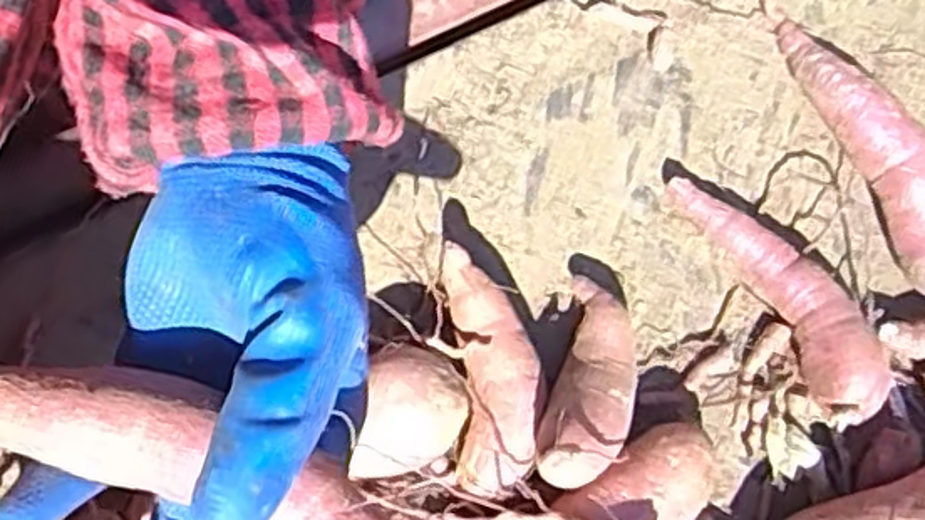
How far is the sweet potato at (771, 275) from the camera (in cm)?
42.5
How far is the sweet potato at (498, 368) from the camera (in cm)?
41.4
